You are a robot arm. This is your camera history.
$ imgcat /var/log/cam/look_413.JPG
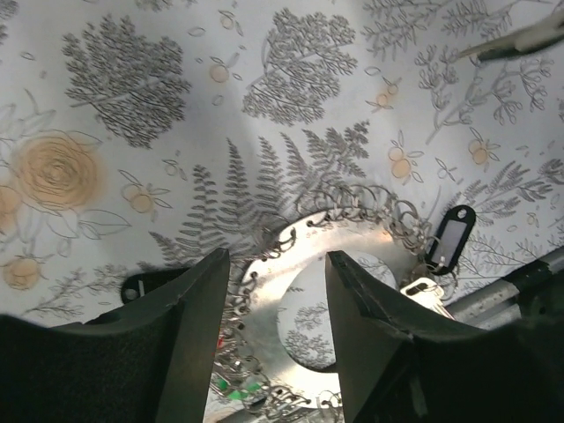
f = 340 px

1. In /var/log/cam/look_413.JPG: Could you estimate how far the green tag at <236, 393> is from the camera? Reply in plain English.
Its depth is about 22.0 centimetres.
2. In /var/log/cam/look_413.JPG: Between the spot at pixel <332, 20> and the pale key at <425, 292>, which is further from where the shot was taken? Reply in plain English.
The pale key at <425, 292> is further away.
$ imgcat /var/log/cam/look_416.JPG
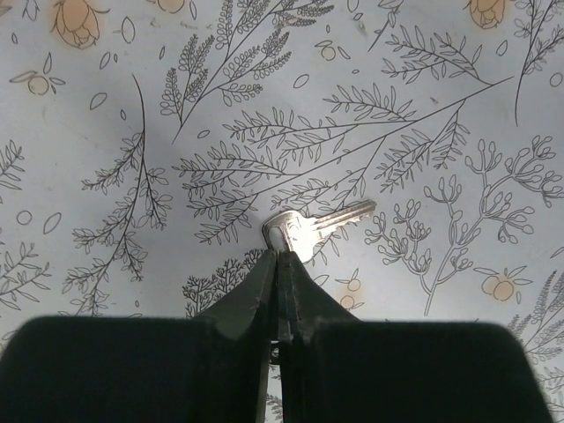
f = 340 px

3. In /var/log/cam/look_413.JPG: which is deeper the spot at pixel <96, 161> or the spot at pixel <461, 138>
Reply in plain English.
I'd go with the spot at pixel <461, 138>.
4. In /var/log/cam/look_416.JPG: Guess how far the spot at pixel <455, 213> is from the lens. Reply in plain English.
About 16.1 centimetres from the camera.
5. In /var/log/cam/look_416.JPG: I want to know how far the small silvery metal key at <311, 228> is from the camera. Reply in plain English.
Estimated at 15.6 centimetres.
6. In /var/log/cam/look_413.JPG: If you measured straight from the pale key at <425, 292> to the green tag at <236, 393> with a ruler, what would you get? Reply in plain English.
That's roughly 13.9 centimetres.
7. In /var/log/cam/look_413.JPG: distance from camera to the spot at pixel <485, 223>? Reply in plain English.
23.7 centimetres.
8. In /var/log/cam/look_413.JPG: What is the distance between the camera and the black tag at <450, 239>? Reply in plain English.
Around 21.9 centimetres.
